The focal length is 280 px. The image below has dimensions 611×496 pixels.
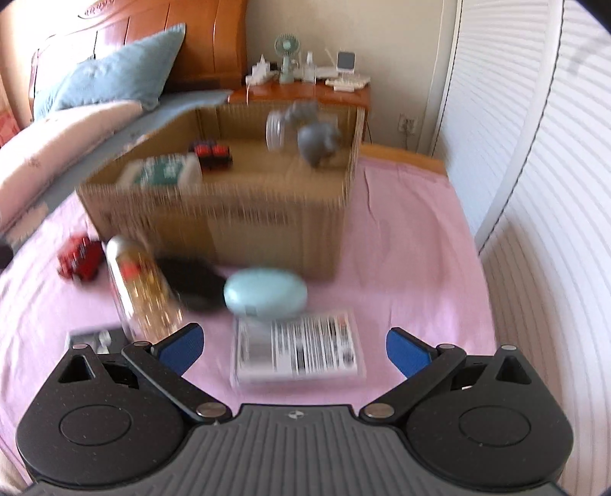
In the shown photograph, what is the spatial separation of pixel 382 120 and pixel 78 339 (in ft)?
4.314

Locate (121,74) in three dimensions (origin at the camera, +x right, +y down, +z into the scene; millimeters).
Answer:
(-661, -709, 741)

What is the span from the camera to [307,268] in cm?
21.0

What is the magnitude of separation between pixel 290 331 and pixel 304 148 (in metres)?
0.206

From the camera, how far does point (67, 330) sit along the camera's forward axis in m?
0.188

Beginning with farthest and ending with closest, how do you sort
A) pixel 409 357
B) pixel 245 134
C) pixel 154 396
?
pixel 245 134
pixel 409 357
pixel 154 396

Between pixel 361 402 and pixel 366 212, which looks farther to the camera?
pixel 366 212

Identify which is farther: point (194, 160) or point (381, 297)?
point (194, 160)

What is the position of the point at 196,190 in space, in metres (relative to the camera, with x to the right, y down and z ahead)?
(-0.068, -0.049, 0.180)

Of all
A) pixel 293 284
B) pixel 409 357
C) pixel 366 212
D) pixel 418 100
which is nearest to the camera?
pixel 409 357

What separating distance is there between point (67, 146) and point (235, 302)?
2.568 ft

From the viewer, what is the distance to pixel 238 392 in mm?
167

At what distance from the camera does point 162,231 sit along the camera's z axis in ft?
0.712

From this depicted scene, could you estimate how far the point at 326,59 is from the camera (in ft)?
3.178

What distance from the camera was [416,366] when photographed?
0.321 ft

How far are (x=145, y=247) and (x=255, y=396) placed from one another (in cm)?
15.2

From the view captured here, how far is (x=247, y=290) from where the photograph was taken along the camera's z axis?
184mm

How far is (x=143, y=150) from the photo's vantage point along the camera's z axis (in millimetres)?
285

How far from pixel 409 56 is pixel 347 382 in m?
1.248

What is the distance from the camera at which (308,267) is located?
20.9cm

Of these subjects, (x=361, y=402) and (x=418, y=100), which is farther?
(x=418, y=100)

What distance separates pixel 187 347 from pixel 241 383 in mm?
76

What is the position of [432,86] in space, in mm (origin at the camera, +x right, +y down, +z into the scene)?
(575, -749, 937)
